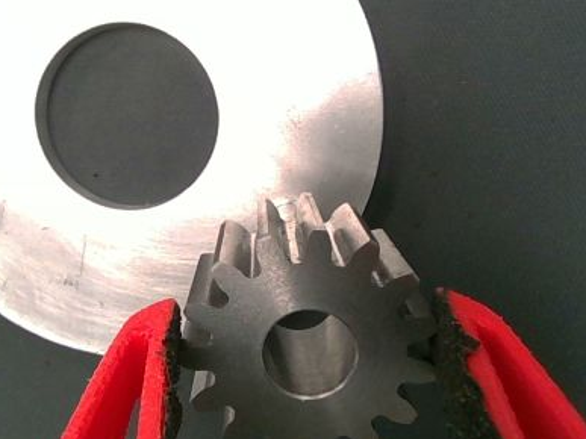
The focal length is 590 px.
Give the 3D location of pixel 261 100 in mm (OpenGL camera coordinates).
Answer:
(-8, 31, -149)

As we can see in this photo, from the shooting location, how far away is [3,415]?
17.4cm

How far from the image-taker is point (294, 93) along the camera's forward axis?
149 millimetres

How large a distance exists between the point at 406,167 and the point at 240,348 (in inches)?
3.44

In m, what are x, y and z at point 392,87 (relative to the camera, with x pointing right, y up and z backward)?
(0.026, 0.035, -0.156)

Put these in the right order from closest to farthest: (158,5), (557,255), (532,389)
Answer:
(532,389)
(158,5)
(557,255)

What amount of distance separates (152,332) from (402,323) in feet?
0.12

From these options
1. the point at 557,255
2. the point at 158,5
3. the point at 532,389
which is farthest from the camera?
the point at 557,255

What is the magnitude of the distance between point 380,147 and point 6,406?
0.13 m

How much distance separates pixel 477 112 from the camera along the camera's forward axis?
0.16m

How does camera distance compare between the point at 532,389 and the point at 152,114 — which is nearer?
the point at 532,389

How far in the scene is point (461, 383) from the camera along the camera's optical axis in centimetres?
8.2

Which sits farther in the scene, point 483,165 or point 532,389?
point 483,165

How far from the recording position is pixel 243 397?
0.09 meters

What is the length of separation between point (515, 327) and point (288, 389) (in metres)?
0.10

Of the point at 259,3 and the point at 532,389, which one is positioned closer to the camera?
the point at 532,389

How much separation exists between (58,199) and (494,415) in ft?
0.40

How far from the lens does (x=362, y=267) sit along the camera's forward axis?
0.09m

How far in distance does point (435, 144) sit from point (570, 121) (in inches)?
1.43

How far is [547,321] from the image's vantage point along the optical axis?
170mm

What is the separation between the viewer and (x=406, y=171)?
160mm

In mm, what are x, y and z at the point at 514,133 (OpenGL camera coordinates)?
(59, 23, -159)

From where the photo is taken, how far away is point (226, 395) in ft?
0.30
